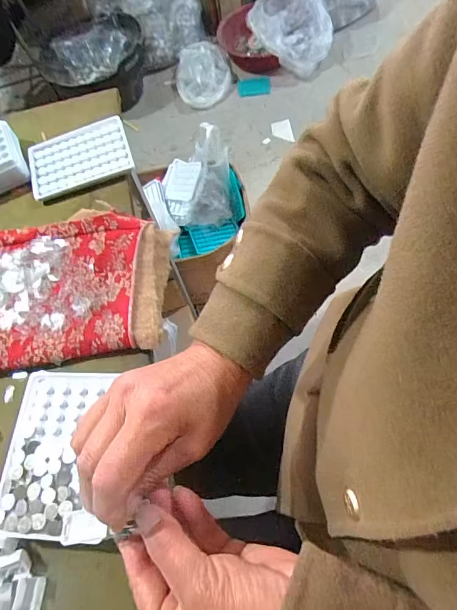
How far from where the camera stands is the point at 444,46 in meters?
0.206

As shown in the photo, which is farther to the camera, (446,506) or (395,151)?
(395,151)

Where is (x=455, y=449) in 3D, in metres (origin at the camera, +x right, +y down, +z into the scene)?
(0.097, 0.062, 0.169)

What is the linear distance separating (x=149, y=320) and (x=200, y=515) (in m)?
0.185

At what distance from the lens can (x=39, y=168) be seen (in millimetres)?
504

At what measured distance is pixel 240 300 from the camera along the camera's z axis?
0.929 ft

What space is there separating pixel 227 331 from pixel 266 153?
1245mm

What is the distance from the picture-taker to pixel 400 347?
0.593 ft

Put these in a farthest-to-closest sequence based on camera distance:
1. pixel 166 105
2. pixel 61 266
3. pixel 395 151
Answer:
pixel 166 105 → pixel 61 266 → pixel 395 151

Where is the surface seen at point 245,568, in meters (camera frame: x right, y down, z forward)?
(0.010, 0.146, 0.218)

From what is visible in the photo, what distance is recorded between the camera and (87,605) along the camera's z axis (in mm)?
306

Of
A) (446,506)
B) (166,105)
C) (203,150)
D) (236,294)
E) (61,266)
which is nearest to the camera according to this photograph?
(446,506)

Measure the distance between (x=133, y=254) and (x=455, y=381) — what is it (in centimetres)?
33.4

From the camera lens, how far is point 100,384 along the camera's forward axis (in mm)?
351

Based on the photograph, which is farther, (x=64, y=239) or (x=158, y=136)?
(x=158, y=136)

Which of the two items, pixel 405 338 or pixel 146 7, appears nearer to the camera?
pixel 405 338

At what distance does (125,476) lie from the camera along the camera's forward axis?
0.213 m

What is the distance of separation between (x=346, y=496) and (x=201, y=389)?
107 mm

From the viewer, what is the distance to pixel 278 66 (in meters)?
1.566

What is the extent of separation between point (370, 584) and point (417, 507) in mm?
76

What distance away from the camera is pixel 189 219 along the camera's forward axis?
3.189 ft

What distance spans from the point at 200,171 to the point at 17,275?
0.584m

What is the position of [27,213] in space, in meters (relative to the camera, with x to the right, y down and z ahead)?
(-0.245, -0.112, 0.481)
